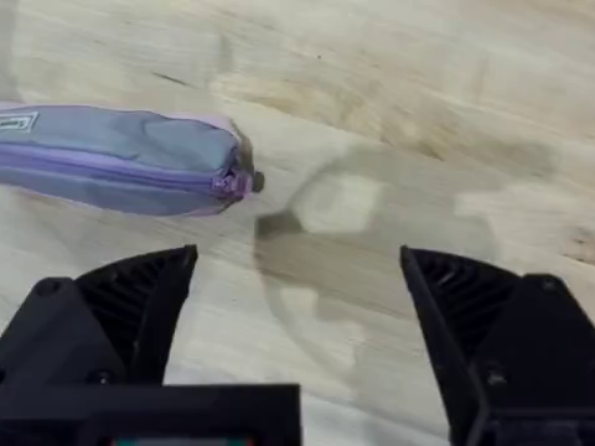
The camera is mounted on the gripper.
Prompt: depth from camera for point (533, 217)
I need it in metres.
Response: approx. 0.370 m

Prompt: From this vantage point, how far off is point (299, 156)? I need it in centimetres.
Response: approx. 37.8 cm

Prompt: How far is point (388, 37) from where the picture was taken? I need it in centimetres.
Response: approx. 36.4 cm

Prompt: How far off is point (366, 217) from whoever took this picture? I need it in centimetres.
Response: approx. 38.0 cm

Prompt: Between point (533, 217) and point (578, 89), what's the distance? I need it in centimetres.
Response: approx. 10.6 cm

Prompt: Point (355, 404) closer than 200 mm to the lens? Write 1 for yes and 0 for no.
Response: 0

